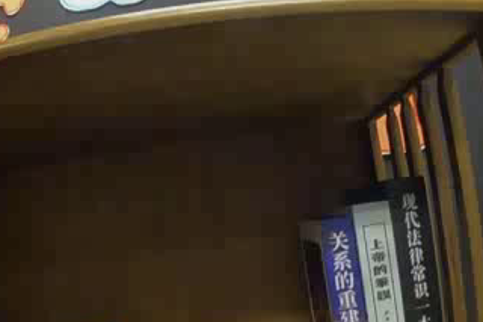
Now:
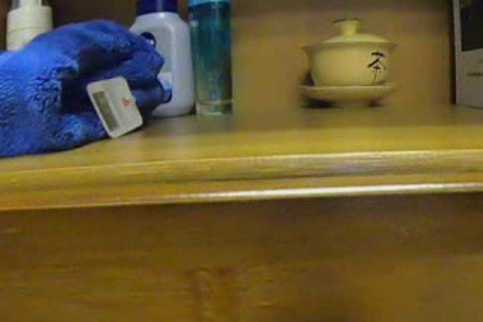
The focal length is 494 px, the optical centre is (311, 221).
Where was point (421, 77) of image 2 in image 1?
out of view
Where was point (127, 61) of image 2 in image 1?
out of view
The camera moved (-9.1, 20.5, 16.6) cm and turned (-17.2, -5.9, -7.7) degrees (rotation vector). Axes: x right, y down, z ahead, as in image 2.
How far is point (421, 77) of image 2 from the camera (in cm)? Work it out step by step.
Same point in image 1: out of view, so can't triangulate
Depth by eye ~ 50.9 cm
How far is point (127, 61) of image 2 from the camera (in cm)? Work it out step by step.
Same point in image 1: out of view, so can't triangulate
Depth by eye ~ 29.6 cm
